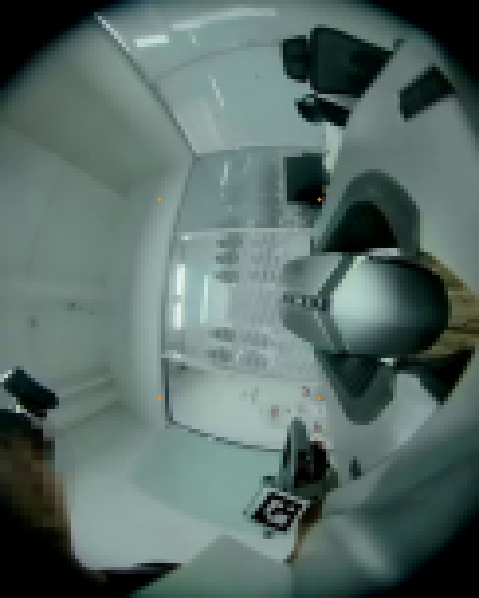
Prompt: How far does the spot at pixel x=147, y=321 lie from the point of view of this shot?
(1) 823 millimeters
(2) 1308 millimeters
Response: (2)

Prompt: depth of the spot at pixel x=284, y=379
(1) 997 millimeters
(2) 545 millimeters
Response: (1)

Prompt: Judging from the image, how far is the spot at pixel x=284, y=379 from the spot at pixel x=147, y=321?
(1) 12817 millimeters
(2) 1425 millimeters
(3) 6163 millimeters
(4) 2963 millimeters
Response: (2)

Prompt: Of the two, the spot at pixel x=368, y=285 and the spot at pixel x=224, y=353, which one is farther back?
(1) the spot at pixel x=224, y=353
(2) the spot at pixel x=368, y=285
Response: (1)

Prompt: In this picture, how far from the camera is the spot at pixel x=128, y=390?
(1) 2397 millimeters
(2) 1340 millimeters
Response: (2)

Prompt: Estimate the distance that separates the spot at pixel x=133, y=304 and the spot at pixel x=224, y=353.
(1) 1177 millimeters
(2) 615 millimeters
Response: (1)

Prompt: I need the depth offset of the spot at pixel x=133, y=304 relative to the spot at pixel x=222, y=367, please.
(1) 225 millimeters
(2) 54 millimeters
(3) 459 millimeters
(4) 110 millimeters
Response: (1)

